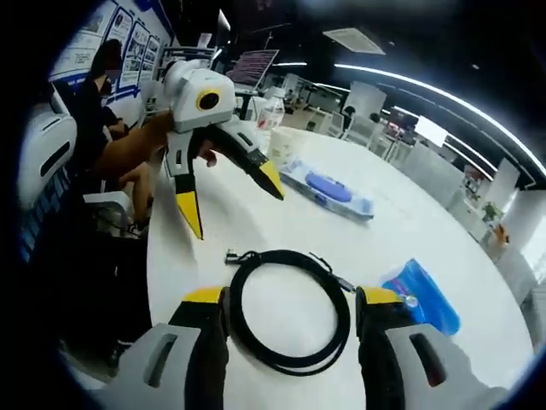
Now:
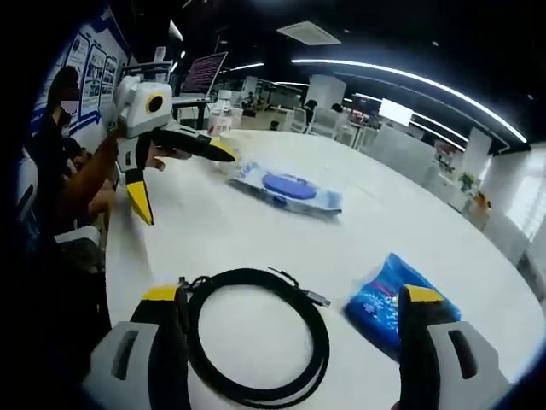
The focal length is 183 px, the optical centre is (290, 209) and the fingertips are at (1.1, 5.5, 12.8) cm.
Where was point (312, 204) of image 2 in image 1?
[349, 206]
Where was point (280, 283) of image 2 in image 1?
[317, 267]
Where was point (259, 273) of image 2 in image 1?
[300, 256]
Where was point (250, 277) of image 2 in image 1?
[292, 258]
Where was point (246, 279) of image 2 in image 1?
[288, 260]
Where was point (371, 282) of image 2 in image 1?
[392, 280]
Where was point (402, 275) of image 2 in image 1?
[418, 279]
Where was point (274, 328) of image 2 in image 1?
[306, 305]
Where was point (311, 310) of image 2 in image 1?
[339, 294]
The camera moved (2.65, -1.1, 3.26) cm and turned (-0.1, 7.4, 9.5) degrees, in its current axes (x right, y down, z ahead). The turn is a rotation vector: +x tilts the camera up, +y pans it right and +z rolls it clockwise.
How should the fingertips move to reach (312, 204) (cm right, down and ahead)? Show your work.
Match in image 1: (349, 206)
Lens distortion: too large to triangulate
Depth ≈ 30.4 cm
Right of the camera ≈ 3.8 cm
Down from the camera ≈ -0.9 cm
From the fingertips = (right, down, depth) - fingertips = (3.8, -0.9, 30.4) - (1.1, 5.5, 12.8) = (2.7, -6.4, 17.6) cm
Between the fingers? no
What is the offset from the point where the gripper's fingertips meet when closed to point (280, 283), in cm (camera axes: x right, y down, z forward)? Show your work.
Match in image 1: (317, 267)
Lens distortion: too large to triangulate
Depth ≈ 17.2 cm
Right of the camera ≈ -1.0 cm
Down from the camera ≈ 7.3 cm
From the fingertips = (right, down, depth) - fingertips = (-1.0, 7.3, 17.2) - (1.1, 5.5, 12.8) = (-2.1, 1.8, 4.4) cm
Between the fingers? no
